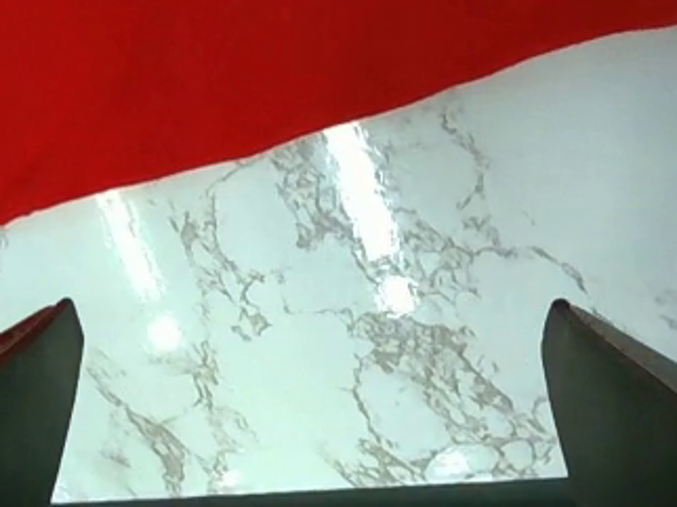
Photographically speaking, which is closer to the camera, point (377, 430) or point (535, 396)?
point (535, 396)

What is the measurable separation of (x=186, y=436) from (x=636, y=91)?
0.173 m

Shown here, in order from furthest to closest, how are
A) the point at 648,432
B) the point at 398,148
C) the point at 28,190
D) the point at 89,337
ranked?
the point at 89,337
the point at 28,190
the point at 398,148
the point at 648,432

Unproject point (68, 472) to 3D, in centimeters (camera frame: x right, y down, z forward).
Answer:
(-9.6, 7.8, 29.4)

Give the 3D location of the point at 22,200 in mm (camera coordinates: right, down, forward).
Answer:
(-95, -16, 243)

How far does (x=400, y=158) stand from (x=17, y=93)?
0.110 m

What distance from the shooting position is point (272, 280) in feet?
0.763

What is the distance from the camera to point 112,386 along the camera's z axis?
26.9 cm

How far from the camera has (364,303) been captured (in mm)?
227

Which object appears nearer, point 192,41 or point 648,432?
point 648,432

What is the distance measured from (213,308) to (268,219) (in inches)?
1.41

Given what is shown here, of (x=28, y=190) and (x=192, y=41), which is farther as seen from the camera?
(x=28, y=190)

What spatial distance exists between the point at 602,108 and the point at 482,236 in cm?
4.3

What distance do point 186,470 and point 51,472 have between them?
0.147 meters

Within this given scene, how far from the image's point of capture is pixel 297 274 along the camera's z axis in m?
0.229

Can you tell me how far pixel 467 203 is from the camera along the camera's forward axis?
20.6 centimetres

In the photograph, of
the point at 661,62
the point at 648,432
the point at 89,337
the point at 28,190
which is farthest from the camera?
the point at 89,337

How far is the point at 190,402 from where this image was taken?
262mm

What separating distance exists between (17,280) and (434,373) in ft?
0.443

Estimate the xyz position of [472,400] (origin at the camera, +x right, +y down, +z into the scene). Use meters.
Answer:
(0.037, 0.040, 0.230)

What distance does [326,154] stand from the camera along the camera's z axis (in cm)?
21.1

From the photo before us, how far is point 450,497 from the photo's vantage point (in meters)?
0.250

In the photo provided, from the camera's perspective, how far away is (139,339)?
0.842 feet
